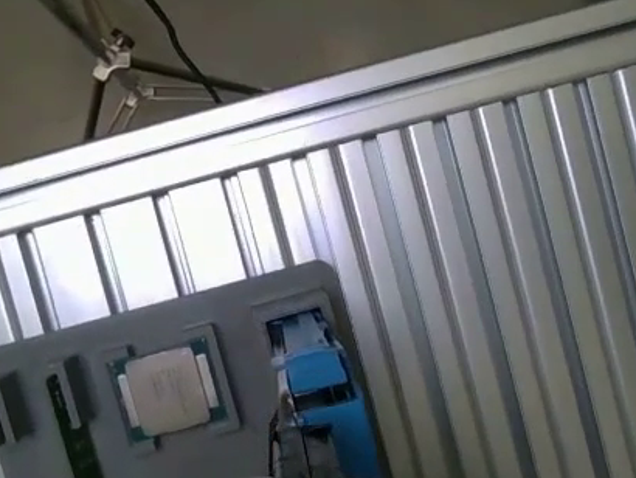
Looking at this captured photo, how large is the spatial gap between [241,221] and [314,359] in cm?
15.8

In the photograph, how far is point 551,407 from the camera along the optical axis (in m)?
0.35

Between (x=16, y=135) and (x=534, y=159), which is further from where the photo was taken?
(x=16, y=135)

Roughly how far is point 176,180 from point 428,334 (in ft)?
0.53

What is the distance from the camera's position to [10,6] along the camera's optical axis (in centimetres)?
111.3

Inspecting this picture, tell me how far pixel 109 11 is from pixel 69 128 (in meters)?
0.22

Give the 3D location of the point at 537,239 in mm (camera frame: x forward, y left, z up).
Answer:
(354, -120, -1)

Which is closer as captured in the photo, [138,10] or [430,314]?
[430,314]

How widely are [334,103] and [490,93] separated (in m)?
0.09

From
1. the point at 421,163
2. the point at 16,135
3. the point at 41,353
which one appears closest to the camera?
the point at 41,353

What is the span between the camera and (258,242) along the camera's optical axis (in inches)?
13.24

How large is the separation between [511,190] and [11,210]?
0.28 meters

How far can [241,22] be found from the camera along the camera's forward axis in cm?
112.9

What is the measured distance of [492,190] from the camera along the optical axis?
352 mm

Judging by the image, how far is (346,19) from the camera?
114.4 cm

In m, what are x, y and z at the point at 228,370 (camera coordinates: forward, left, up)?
(0.322, 0.047, -0.070)

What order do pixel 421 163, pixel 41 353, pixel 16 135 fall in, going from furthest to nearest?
pixel 16 135
pixel 421 163
pixel 41 353

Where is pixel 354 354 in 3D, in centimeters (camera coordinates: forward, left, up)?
(32.9, -1.9, -6.2)

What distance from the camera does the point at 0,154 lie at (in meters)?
1.10

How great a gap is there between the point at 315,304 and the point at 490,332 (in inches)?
4.01

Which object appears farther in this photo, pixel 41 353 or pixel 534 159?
pixel 534 159

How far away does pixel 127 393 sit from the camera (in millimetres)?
306

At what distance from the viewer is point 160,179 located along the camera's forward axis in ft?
1.09
